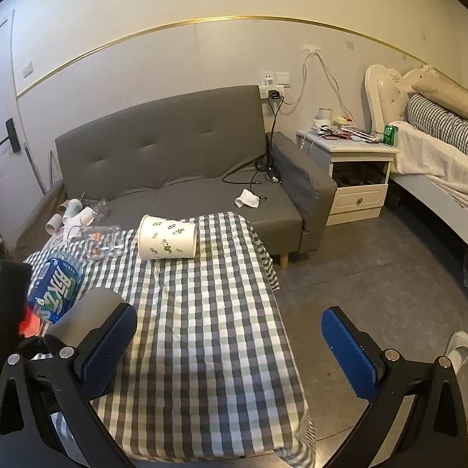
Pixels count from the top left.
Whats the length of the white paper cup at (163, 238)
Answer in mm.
around 87 millimeters
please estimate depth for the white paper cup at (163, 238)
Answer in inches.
around 12.2 inches
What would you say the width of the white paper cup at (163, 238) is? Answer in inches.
around 2.3 inches
